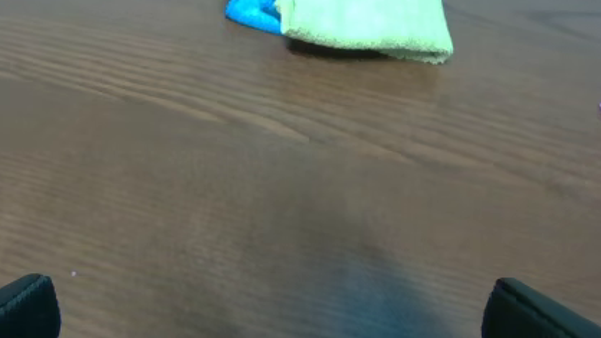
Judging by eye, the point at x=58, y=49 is 14 inches from the camera.
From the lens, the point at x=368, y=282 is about 10 inches away.
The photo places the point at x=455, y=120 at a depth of 14 inches.
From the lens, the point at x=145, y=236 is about 10 inches away.
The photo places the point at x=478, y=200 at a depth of 12 inches.
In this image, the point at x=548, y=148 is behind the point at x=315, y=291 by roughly 4 inches.
